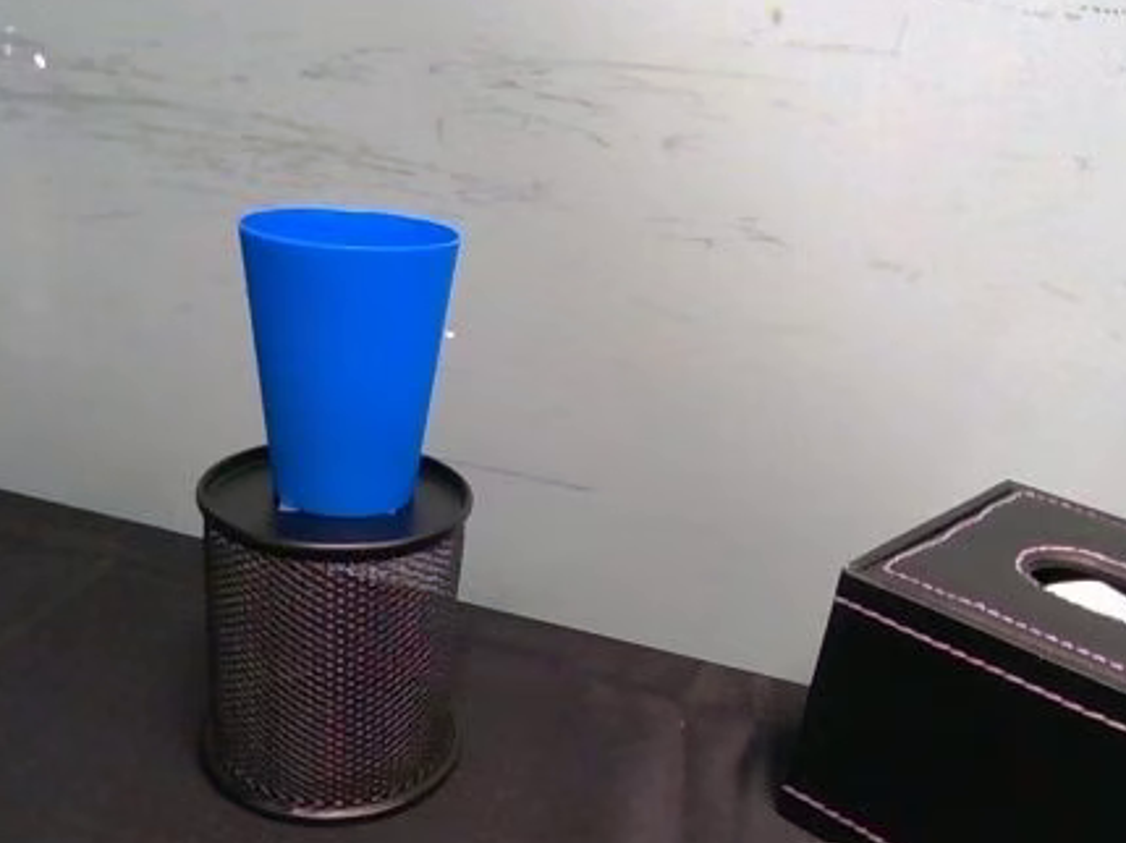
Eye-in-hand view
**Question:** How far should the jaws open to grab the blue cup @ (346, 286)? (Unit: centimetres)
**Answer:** About 4.8 cm.

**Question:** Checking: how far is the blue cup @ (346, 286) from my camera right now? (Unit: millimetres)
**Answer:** The blue cup @ (346, 286) sits about 260 mm away.

